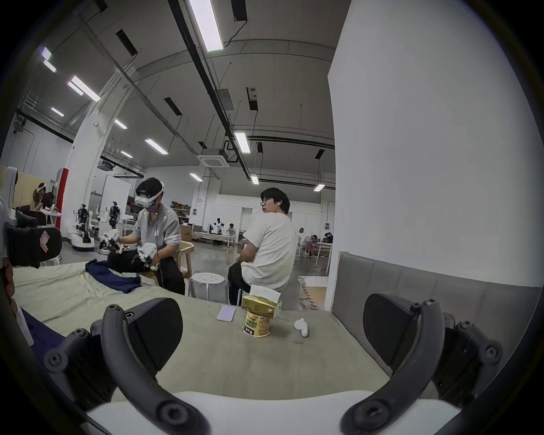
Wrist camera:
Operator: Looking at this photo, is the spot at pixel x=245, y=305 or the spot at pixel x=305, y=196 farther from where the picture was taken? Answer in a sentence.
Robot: The spot at pixel x=305, y=196, it's more distant.
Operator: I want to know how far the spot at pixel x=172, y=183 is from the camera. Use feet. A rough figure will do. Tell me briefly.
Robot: Maybe 31 ft.
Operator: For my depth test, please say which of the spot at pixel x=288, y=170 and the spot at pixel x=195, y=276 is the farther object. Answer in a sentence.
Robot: The spot at pixel x=288, y=170 is the farther one.
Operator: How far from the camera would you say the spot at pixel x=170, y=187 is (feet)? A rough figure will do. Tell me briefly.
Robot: 31 ft or so.
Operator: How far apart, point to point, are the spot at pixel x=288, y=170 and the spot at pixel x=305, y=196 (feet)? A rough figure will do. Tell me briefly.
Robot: roughly 7 ft
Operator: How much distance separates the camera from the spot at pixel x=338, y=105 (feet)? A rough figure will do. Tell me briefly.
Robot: 4 ft.
